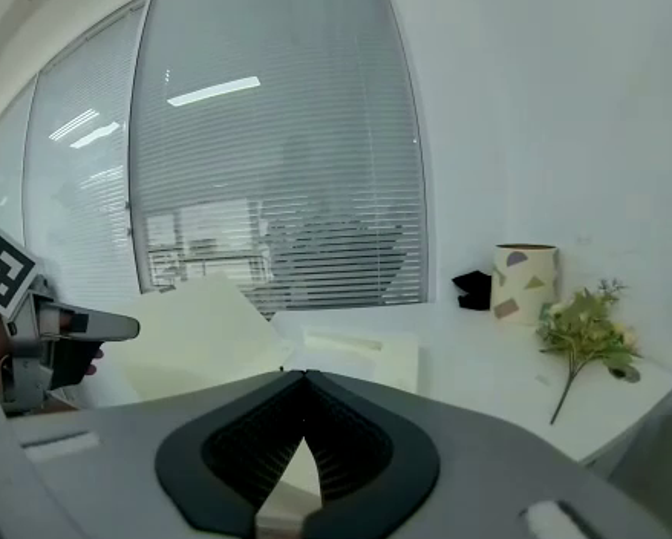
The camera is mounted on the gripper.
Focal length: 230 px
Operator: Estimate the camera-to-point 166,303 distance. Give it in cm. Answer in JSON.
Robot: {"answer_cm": 37.6}
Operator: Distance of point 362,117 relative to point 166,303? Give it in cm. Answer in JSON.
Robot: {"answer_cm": 75.9}
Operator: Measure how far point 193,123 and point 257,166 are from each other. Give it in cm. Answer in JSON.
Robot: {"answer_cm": 31.4}
